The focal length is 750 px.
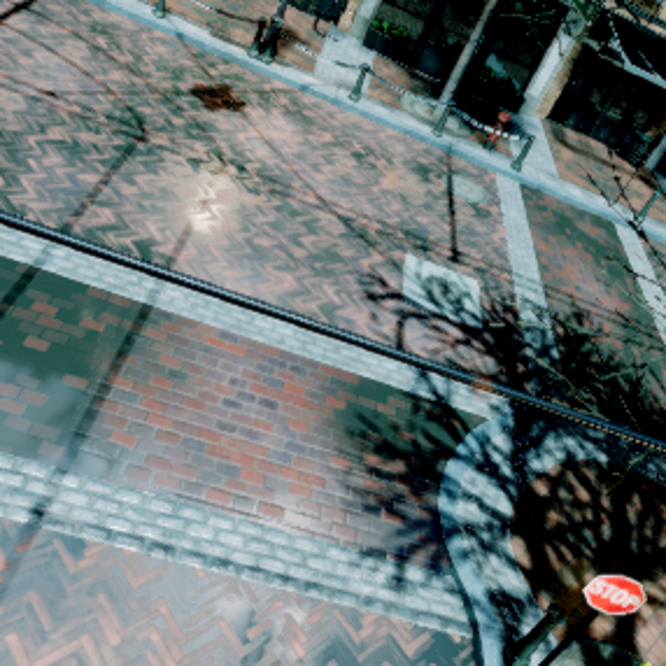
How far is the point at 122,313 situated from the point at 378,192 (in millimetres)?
6032

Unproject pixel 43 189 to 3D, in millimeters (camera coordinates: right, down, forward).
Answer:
(-3697, -1914, 10156)

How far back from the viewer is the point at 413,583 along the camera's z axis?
7.61m

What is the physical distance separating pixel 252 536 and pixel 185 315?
3.04 metres

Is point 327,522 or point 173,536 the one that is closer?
point 173,536

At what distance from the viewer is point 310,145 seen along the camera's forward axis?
13.9m

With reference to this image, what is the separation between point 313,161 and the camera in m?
13.5

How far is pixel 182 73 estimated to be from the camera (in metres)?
14.2

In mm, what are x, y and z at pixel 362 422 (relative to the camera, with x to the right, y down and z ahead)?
(397, 1030, 9010)

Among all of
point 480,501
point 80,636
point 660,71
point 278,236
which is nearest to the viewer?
point 80,636

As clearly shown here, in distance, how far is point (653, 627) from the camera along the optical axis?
8.04 m

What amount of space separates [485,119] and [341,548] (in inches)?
535

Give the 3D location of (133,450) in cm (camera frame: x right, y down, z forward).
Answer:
(-187, 110, 768)

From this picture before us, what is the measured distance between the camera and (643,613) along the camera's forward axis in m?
8.14

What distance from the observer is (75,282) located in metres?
9.09

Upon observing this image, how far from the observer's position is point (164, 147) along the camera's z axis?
12.0 metres

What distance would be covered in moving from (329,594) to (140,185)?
6.52 metres

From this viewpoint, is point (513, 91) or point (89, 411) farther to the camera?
point (513, 91)

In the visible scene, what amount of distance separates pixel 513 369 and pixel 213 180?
17.9 feet

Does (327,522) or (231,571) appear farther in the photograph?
(327,522)

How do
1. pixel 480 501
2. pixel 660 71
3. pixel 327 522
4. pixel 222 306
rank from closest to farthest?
pixel 327 522 < pixel 480 501 < pixel 222 306 < pixel 660 71

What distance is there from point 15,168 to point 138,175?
1.61m

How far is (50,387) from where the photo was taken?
25.9ft
